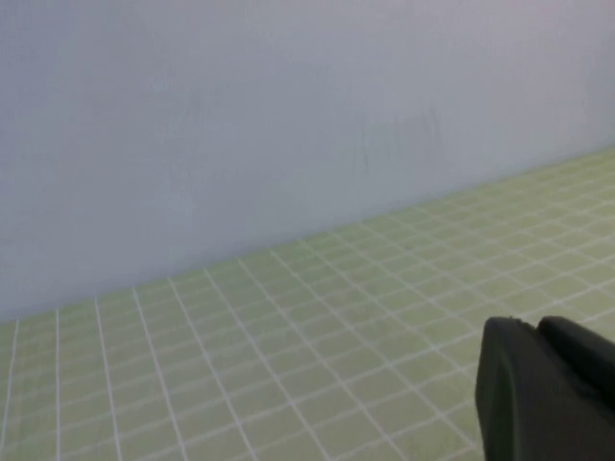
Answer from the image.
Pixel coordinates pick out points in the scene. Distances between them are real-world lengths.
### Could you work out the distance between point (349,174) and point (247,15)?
Approximately 0.267 metres

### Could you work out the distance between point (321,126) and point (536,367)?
Approximately 0.764 metres

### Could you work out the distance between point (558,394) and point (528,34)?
Approximately 0.929 metres

